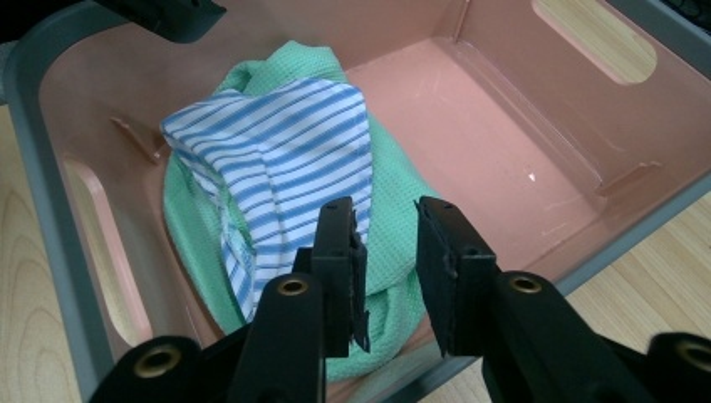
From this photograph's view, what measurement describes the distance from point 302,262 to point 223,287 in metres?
0.11

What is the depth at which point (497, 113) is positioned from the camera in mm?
249

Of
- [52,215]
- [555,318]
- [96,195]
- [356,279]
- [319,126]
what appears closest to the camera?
[555,318]

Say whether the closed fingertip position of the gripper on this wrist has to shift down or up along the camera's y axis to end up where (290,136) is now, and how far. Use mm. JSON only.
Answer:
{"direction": "up", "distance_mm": 41}

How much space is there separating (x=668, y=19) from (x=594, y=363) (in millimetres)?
198

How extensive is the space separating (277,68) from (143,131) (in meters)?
0.09

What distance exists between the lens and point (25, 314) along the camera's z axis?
0.18m

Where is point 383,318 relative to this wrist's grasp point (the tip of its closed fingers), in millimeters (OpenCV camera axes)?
(5, 49, 59)

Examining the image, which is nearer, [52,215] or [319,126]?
[52,215]

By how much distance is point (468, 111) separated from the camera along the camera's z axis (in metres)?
0.25

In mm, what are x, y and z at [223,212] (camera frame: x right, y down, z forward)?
(-66, 6, 182)

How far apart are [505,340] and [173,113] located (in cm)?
21.7

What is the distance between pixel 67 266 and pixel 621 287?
255 millimetres

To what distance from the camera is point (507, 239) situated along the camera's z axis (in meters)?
0.21

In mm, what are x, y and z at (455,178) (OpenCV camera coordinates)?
(62, -14, 224)

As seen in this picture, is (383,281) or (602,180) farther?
(602,180)

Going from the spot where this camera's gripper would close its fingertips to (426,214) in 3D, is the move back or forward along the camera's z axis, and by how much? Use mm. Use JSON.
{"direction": "back", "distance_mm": 18}

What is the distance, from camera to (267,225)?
171 millimetres

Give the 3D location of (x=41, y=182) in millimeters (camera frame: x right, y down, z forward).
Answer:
(-102, -6, 117)

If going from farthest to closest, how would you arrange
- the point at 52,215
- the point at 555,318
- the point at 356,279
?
the point at 52,215 → the point at 356,279 → the point at 555,318

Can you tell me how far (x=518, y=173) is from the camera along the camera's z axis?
8.97 inches

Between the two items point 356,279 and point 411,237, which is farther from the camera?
point 411,237

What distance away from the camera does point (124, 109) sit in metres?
0.19

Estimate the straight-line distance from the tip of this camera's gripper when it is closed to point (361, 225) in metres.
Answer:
0.07

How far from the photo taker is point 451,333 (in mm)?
77

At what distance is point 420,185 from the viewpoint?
0.19 metres

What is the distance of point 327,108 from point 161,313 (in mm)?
122
